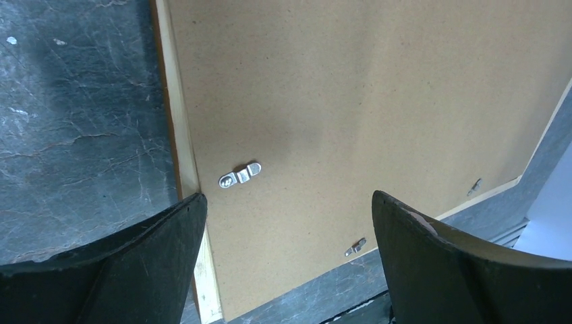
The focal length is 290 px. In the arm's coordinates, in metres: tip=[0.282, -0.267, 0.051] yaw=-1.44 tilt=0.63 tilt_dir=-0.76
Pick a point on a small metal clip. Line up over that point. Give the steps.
Small metal clip: at (231, 178)
Where the gripper would land: (260, 172)
Offset right in the picture: about -0.019 m
Offset up in the picture: about 0.002 m
Picture right, in the arm's axes = (cos(yaw), sin(yaw)) = (cos(-1.44), sin(-1.44)) = (0.130, -0.991)
Picture up, in the arm's axes = (-sin(yaw), cos(yaw)) = (0.991, 0.130)
Move = offset right * picture right + offset up * picture up = -0.019 * (0.130, -0.991) + 0.002 * (0.991, 0.130) = (0.000, 0.019) m
Target = tip + move = (0.282, -0.267) + (0.000, 0.019) = (0.282, -0.248) m
Length of the move = sqrt(0.000^2 + 0.019^2) = 0.019 m
Lined up to begin with (within 0.02 m)? 0.019 < 0.02, so yes
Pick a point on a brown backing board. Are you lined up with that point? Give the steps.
Brown backing board: at (388, 96)
Where the gripper would land: (260, 172)
Offset right in the picture: about 0.095 m
Offset up in the picture: about 0.034 m
Picture right, in the arm's axes = (cos(yaw), sin(yaw)) = (cos(-1.44), sin(-1.44)) = (0.130, -0.991)
Picture up, in the arm's axes = (-sin(yaw), cos(yaw)) = (0.991, 0.130)
Move = offset right * picture right + offset up * picture up = 0.095 * (0.130, -0.991) + 0.034 * (0.991, 0.130) = (0.046, -0.090) m
Target = tip + move = (0.282, -0.267) + (0.046, -0.090) = (0.328, -0.357) m
Length of the move = sqrt(0.046^2 + (-0.090)^2) = 0.101 m
Lined up (within 0.02 m)? 0.101 >= 0.02, so no
